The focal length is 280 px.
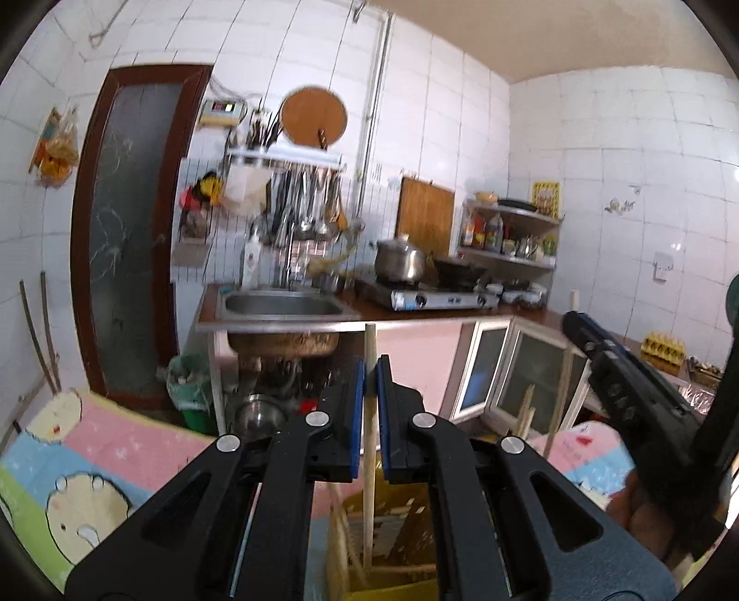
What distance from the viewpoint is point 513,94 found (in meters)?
1.889

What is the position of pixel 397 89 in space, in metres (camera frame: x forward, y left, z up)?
(1.439, -0.172, 1.268)

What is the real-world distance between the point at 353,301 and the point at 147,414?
1320 mm

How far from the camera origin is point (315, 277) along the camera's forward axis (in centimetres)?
143.7

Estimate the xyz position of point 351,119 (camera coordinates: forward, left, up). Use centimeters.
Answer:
(136.4, 9.9, 96.3)

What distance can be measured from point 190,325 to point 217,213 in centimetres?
57.2

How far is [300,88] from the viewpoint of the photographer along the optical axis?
3.881 feet

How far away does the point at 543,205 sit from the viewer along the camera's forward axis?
71.12 inches

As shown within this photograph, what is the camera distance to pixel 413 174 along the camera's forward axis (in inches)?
64.28

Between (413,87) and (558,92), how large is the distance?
1.291 metres

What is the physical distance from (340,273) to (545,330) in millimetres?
1128

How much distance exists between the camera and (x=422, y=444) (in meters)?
0.071

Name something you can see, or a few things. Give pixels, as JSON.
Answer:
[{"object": "yellow container", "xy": [392, 523]}, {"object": "cartoon mat", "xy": [93, 463]}]

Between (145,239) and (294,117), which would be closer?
(145,239)

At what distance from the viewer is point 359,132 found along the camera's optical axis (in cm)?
140.6

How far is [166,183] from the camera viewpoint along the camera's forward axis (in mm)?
1025

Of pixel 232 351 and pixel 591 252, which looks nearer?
pixel 232 351

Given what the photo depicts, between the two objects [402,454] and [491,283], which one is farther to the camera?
[491,283]
